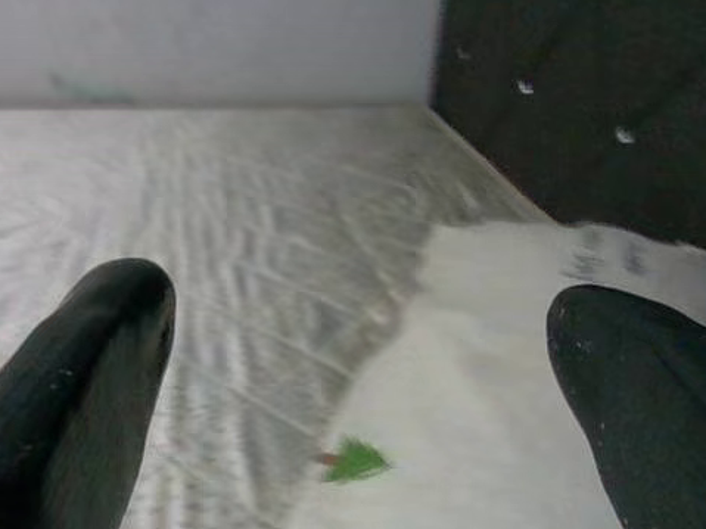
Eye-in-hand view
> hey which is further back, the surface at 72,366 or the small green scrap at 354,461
Looks like the small green scrap at 354,461.
